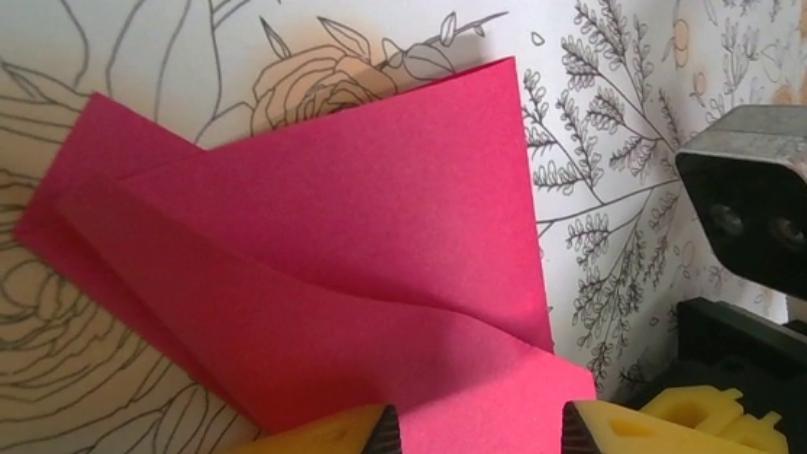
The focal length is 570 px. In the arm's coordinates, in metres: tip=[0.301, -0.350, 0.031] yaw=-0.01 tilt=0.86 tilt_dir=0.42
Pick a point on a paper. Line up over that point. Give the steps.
Paper: pixel (403, 299)
Going straight down, the gripper lands at: (436, 407)
Gap right in the picture ≈ -0.005 m
Gap up in the picture ≈ 0.021 m
Picture right, in the arm's axes = (cos(yaw), sin(yaw)) = (cos(-0.01), sin(-0.01)) = (1.000, -0.010)
Picture up, in the arm's axes = (-sin(yaw), cos(yaw)) = (0.010, 1.000)
Move = gap right × picture right + gap up × picture up = -0.005 × (1.000, -0.010) + 0.021 × (0.010, 1.000) = (-0.005, 0.021) m
Target = tip + move = (0.301, -0.350) + (-0.005, 0.021) = (0.296, -0.329) m
Length of the move = √((-0.005)² + 0.021²) = 0.022 m
Lined up before the move (within 0.02 m)? 0.022 ≥ 0.02, so no
